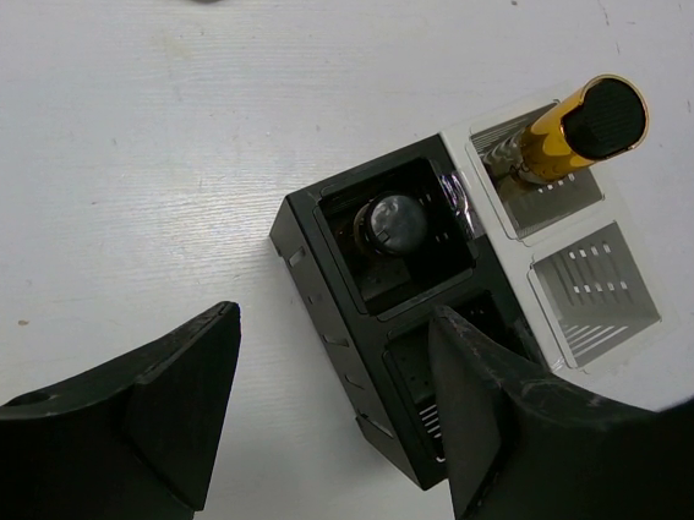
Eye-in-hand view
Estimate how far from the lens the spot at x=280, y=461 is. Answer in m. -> 0.382 meters.
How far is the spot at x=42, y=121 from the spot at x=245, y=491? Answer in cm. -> 32.9 centimeters.
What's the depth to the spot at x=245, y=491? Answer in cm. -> 37.3 centimeters.
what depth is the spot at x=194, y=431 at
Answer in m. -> 0.108 meters.
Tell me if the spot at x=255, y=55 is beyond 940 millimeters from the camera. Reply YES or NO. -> NO.
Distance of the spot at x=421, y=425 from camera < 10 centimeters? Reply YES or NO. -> NO.
